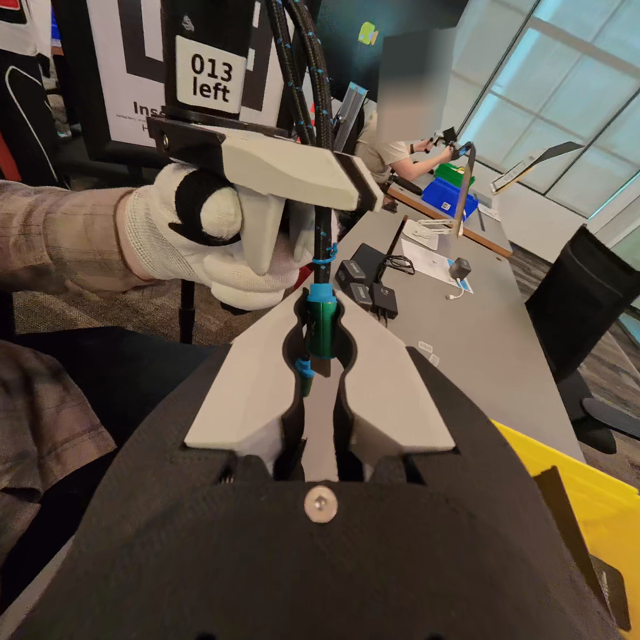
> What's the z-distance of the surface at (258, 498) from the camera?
Depth: 5 centimetres.
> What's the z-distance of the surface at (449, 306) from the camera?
Depth: 87 centimetres.
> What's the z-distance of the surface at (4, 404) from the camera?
Depth: 26 centimetres.
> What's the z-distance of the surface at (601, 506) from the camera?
Depth: 39 centimetres.
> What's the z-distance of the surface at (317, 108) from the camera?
Depth: 10 centimetres.
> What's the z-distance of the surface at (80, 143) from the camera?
Depth: 117 centimetres.
